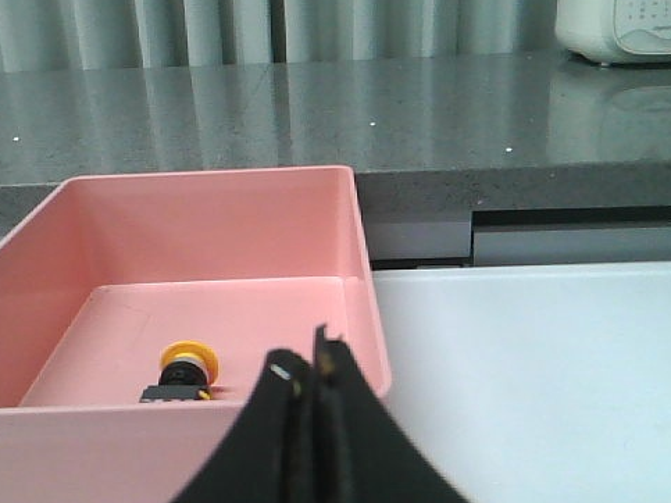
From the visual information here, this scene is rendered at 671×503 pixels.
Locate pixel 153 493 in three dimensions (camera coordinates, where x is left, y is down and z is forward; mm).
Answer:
(79, 105, 302)

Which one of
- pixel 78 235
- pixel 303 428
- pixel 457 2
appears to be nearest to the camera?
pixel 303 428

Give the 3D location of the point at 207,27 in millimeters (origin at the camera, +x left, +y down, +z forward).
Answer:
(219, -385, 1148)

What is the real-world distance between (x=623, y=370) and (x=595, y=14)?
2.049 ft

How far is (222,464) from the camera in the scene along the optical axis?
0.08 m

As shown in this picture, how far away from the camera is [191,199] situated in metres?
0.57

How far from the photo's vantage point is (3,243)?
0.44 meters

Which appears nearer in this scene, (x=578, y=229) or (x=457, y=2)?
(x=578, y=229)

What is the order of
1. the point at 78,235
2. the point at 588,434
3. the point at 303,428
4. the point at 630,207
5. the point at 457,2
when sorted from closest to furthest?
the point at 303,428 < the point at 588,434 < the point at 78,235 < the point at 630,207 < the point at 457,2

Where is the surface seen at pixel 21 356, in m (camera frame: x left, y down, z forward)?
(0.209, 0.070, 0.451)

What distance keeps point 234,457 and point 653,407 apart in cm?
41.6

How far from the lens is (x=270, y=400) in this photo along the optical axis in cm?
9.3

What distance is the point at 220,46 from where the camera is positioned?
1.17 metres

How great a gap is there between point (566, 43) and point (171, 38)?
0.65m

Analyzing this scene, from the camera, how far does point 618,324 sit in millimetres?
524

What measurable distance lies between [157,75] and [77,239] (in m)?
0.58

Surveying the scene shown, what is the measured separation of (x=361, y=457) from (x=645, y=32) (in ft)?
3.21

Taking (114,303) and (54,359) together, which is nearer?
(54,359)

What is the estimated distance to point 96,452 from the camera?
290mm

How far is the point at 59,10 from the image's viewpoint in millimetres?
1161

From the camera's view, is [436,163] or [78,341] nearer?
[78,341]

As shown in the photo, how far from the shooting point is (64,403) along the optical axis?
0.45 meters

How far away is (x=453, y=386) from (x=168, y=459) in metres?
0.22
